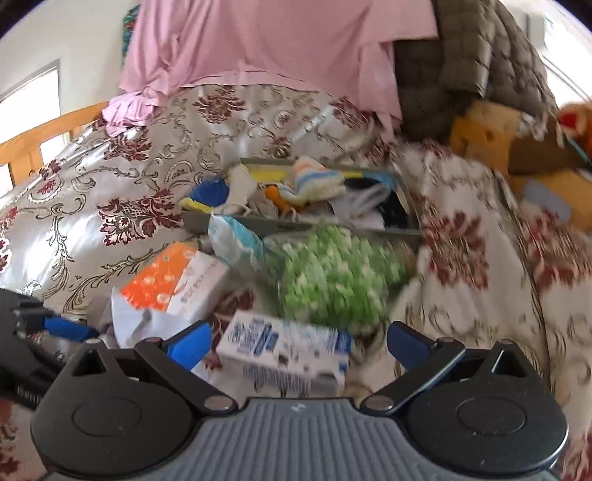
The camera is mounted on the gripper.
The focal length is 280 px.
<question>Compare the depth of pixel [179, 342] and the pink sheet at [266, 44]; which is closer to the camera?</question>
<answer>pixel [179, 342]</answer>
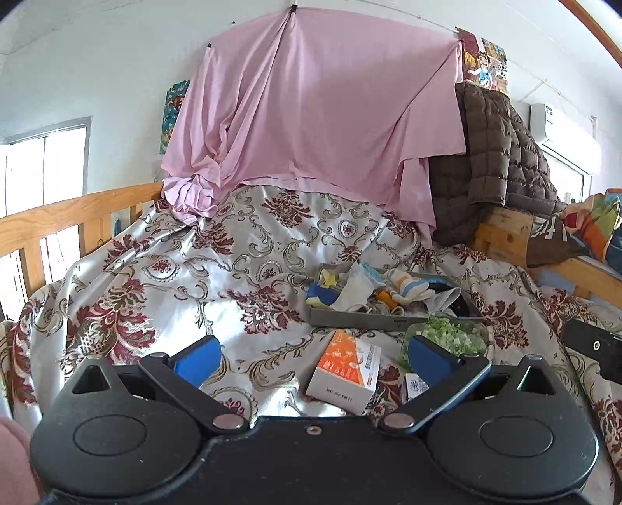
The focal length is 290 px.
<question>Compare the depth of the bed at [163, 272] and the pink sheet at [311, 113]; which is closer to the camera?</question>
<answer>bed</answer>
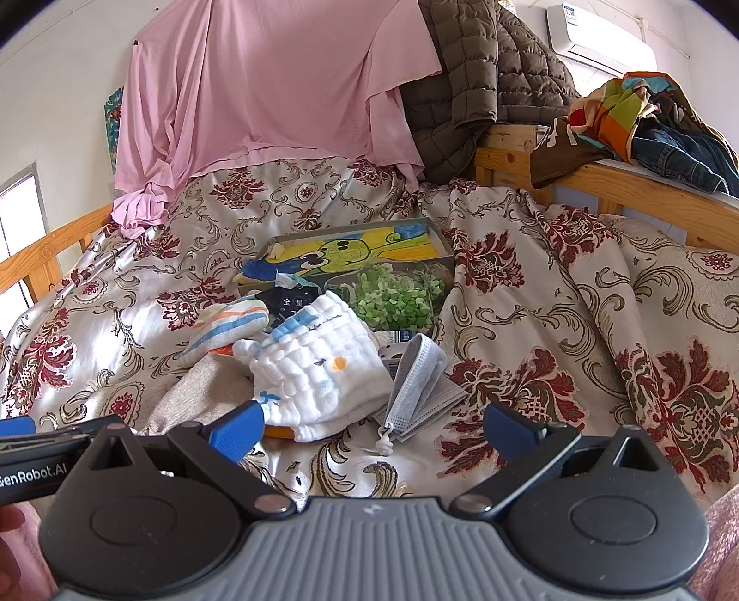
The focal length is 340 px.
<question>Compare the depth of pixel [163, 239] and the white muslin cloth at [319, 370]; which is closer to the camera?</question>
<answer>white muslin cloth at [319, 370]</answer>
